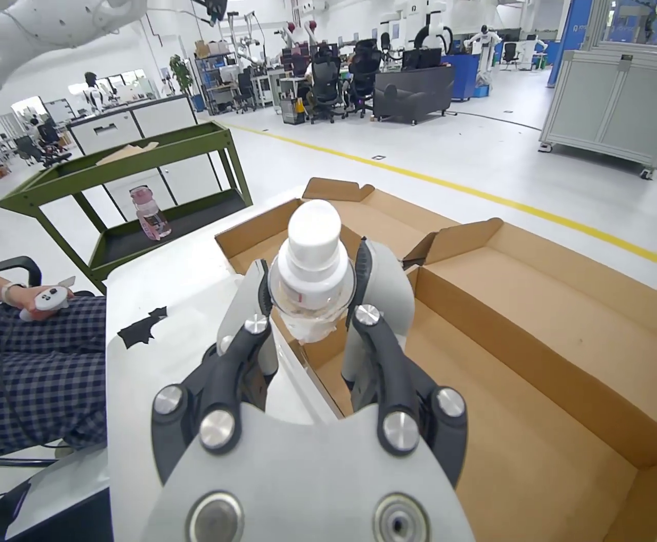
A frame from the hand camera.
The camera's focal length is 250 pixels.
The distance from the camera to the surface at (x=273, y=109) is 5.63 meters.
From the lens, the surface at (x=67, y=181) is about 0.69 meters away.
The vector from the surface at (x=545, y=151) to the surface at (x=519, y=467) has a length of 3.09 meters.
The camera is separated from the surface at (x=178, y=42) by 5.08 meters.
